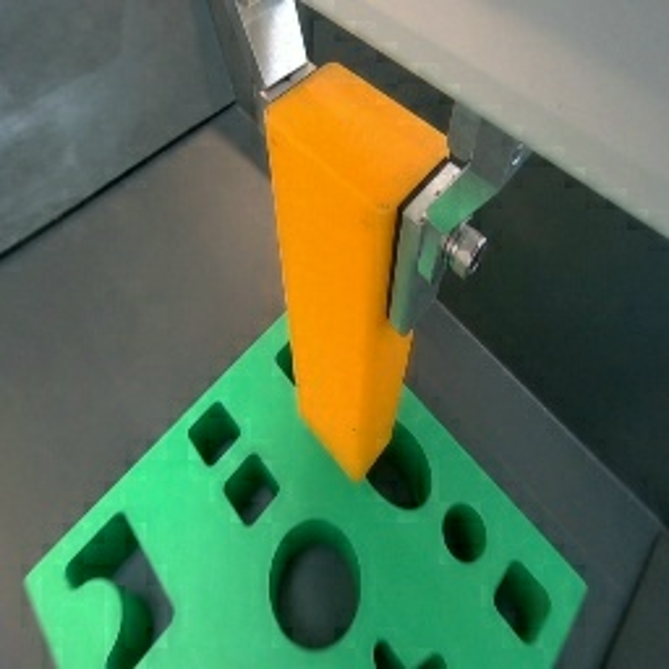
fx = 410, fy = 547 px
How big is the depth gap between point (158, 69) and point (82, 341)? Give it in cm. Leave out the unit.
=> 9.9
Determine the distance from point (393, 111) to point (280, 118). Give it in cm. Leave out the unit.
=> 3.5
Does point (555, 456) or point (393, 111) sit farther from the camera?
=> point (555, 456)
Depth reading at point (382, 205)? Give it in cm. Leave out the unit.
=> 10.8
What depth would a depth sensor at the camera report for point (280, 118)? Give it in cm. Leave out the unit.
=> 12.5
Depth to point (375, 137), please. Give it in cm. Leave out the unit.
=> 12.0
